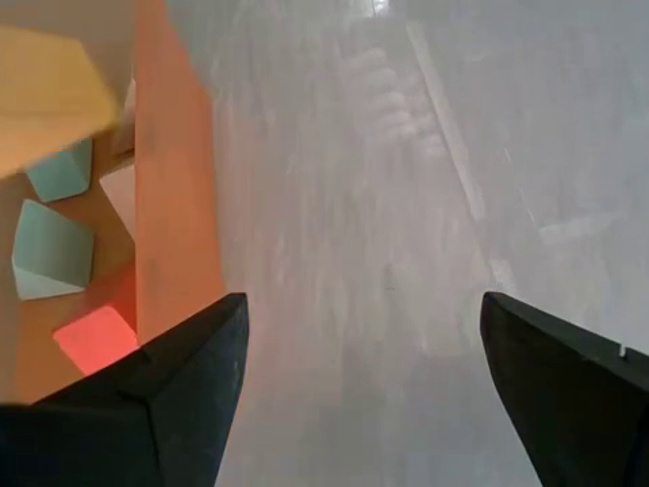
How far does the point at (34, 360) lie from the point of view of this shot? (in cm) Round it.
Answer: Roughly 20 cm.
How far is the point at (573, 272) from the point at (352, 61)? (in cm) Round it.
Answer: They're about 14 cm apart.
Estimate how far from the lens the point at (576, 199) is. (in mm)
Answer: 168 mm, roughly.
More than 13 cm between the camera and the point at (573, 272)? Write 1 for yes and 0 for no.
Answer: 1
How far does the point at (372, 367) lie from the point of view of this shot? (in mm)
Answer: Estimated at 166 mm.
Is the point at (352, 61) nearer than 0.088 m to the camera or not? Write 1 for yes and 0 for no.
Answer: 0
